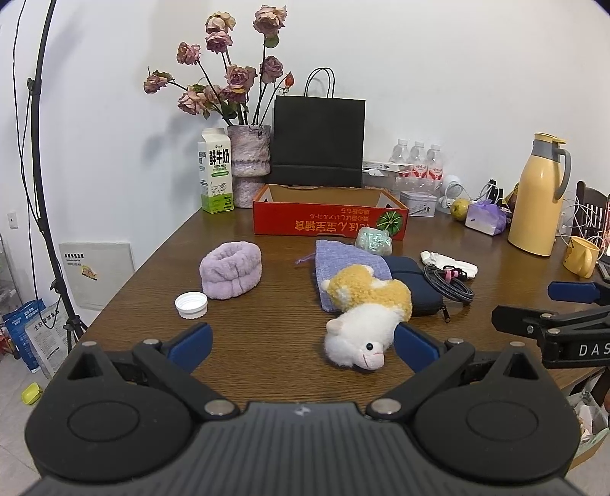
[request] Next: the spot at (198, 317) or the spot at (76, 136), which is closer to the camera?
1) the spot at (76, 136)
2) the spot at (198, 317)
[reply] 2
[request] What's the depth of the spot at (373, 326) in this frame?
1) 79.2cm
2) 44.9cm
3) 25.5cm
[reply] 3
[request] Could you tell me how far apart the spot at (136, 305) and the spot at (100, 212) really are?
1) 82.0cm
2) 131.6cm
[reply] 1
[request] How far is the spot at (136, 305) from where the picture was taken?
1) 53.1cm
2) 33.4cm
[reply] 2
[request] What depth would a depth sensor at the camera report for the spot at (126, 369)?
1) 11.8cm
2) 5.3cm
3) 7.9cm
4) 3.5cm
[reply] 3
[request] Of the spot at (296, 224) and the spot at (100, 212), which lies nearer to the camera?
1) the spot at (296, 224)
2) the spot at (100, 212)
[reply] 1
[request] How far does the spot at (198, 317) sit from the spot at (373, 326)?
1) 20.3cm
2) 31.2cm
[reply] 1
